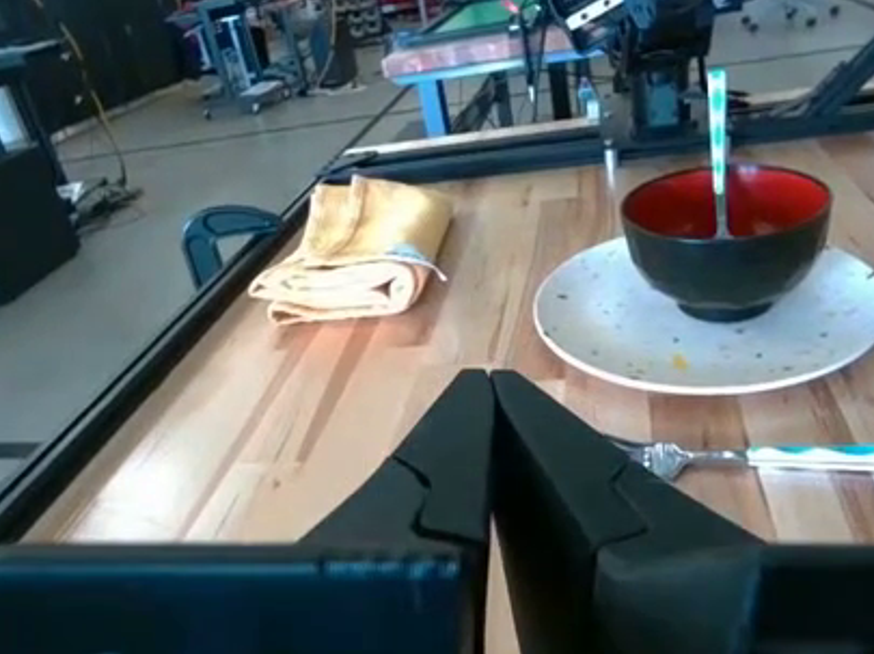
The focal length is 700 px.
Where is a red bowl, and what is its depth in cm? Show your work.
Location: (726, 277)
Opposite edges: (629, 242), (823, 242)
Size in the image = 823 - 629 = 194 px
Actual size ≈ 10.1 cm
Distance = focal length * actual size / size in the image = 700 * 10.1 / 194 = 36.4 cm
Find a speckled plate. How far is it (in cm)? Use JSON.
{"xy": [616, 329], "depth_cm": 43.3}
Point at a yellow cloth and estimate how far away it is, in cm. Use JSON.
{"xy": [357, 270], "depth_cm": 49.1}
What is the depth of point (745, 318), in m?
0.410
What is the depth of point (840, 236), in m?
0.485
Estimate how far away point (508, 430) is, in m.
0.086
